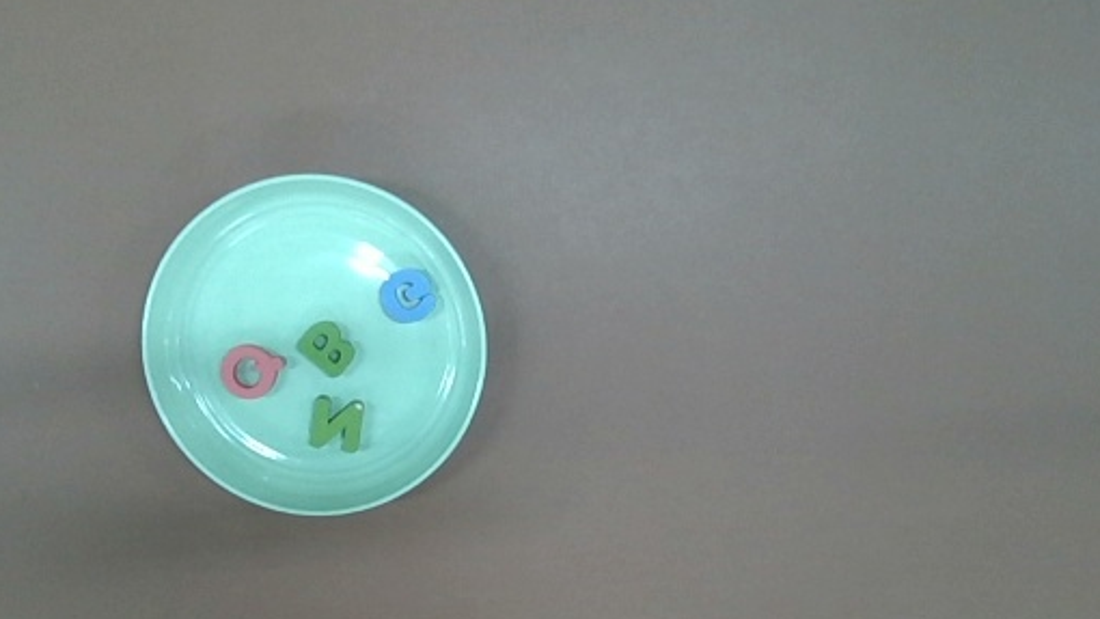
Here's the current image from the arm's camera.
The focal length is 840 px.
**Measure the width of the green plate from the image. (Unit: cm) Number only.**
19.7

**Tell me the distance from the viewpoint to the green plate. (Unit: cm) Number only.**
50.1

